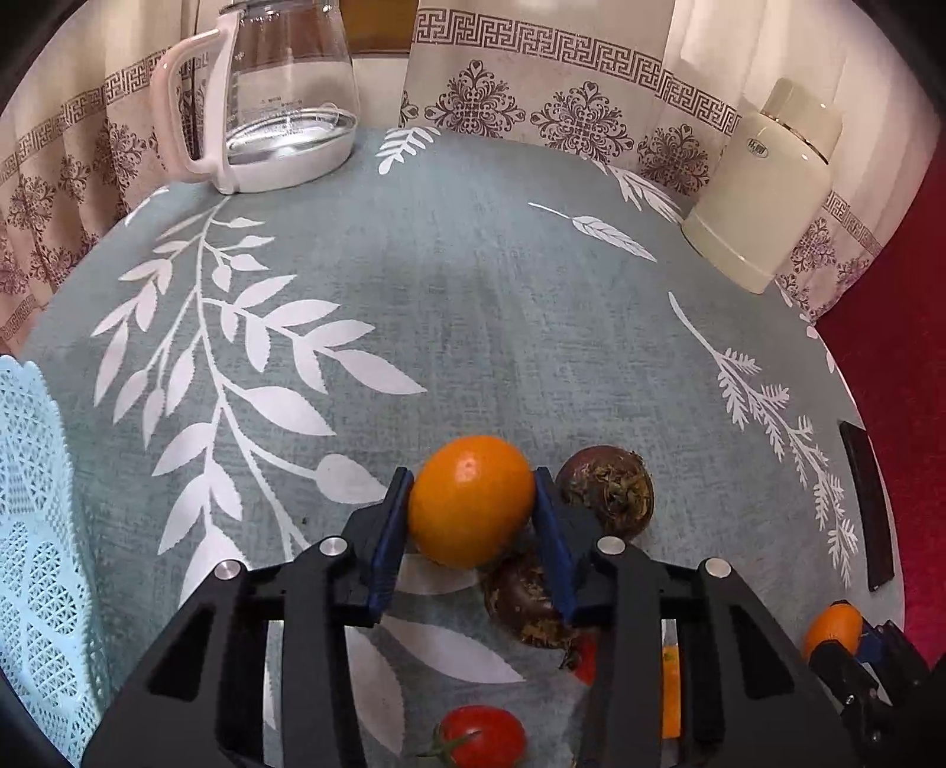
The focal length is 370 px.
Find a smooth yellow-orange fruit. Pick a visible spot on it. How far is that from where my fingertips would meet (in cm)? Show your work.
Where the fingertips would meet: at (468, 482), depth ≈ 13.1 cm
Smooth yellow-orange fruit: at (474, 491), depth ≈ 9.9 cm
Forward = object depth − fingertip depth = 9.9 − 13.1 = -3.2 cm
Right of the fingertips ≈ 0.2 cm
Down from the fingertips ≈ -0.6 cm
Straight-line distance = √(forward² + right² + down²) = √((-3.2)² + 0.2² + (-0.6)²) = 3.3 cm
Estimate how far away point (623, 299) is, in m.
0.22
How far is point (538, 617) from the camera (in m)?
0.09
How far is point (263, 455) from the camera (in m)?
0.13
